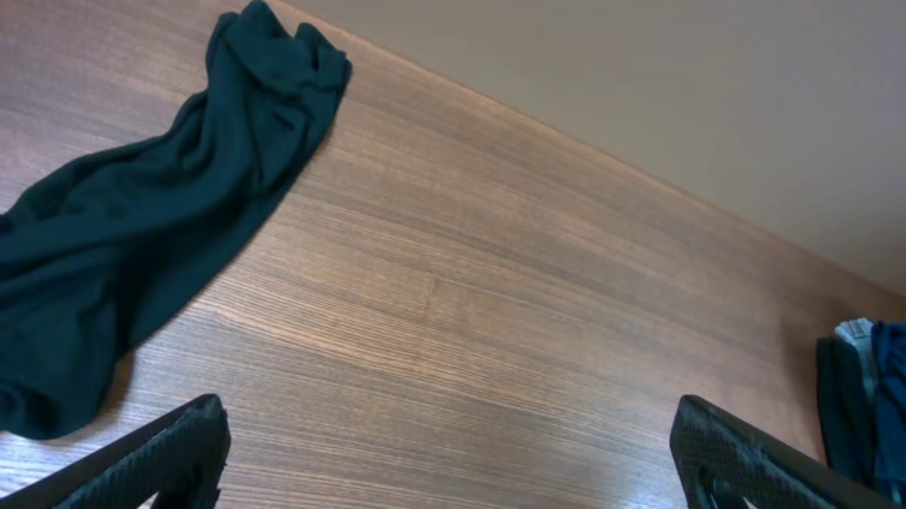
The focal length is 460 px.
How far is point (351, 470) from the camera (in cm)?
33.7
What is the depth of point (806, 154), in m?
0.592
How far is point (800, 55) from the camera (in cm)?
48.4
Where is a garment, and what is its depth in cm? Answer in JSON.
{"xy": [123, 231], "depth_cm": 30.0}
